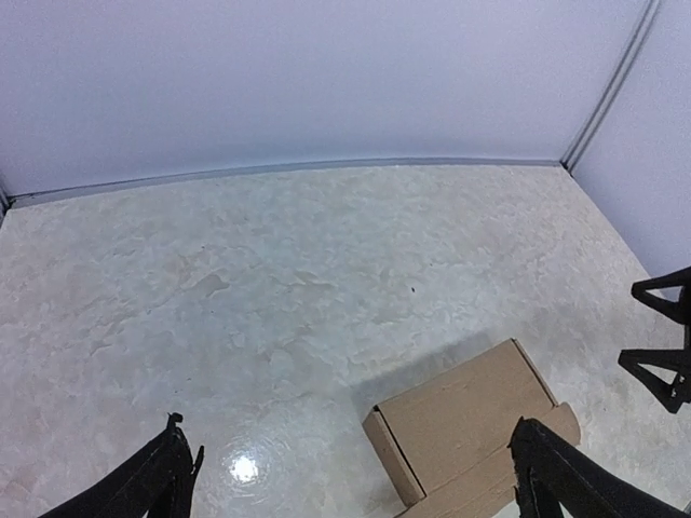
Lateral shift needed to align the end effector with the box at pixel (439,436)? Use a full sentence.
To line the gripper up with the box at pixel (439,436), it needs to move 8.1 centimetres right.
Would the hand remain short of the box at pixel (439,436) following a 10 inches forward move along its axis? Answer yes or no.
No.
